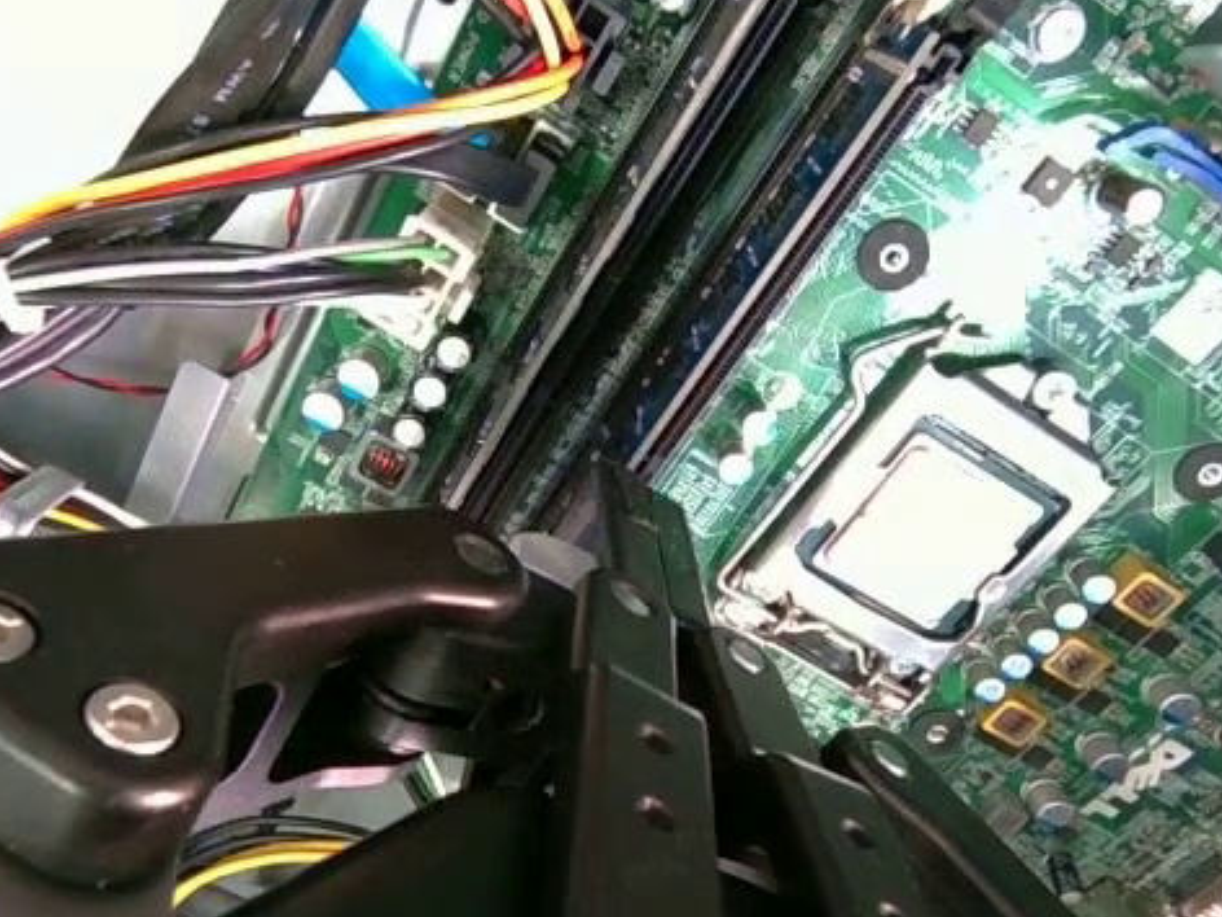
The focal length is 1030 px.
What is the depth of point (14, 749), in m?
0.067
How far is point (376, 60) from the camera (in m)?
0.130
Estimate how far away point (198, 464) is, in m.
0.213
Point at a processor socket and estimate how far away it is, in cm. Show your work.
Pixel: (948, 488)
Edges: (832, 671), (1018, 367)
Apparent size = √((1018 - 832)² + (671 - 367)²) = 356 px
Physical size ≈ 7.1 cm
Depth = focal length × physical size / apparent size = 1030 × 7.1 / 356 = 20.5 cm
